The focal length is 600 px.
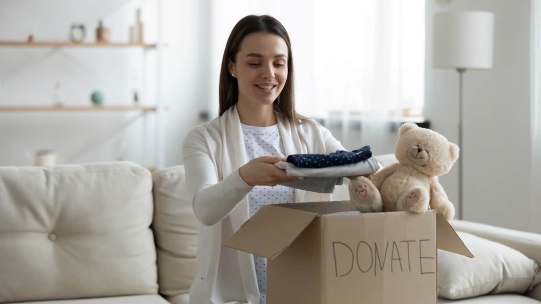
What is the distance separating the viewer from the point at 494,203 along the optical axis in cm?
314

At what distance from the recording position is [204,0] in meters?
5.39

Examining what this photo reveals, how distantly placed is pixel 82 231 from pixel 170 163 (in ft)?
11.7

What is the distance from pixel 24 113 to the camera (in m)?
4.93

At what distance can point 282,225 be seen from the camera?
3.08 ft

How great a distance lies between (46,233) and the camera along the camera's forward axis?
179cm

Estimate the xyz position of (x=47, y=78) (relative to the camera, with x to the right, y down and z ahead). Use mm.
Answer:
(-1831, -603, 4930)

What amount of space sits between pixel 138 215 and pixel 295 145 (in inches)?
26.3

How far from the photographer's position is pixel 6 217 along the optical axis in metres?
1.74

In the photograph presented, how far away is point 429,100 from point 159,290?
2.17 meters

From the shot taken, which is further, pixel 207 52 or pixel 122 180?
pixel 207 52

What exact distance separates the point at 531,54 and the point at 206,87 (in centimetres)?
325

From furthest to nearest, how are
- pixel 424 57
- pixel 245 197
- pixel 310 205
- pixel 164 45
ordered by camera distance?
pixel 164 45 > pixel 424 57 > pixel 245 197 > pixel 310 205

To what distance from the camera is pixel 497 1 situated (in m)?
3.05

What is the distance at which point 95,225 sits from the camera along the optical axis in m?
1.81

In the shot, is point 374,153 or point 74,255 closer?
point 74,255

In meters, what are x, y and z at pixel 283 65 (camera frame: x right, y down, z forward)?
(0.03, -0.20, 1.38)

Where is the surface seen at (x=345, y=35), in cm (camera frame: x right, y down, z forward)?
(48, -75, 388)

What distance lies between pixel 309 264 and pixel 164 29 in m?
4.64

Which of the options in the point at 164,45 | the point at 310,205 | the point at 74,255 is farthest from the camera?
the point at 164,45

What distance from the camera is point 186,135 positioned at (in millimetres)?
1417

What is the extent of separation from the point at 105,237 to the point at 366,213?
1.13 meters

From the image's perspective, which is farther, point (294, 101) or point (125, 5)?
point (125, 5)
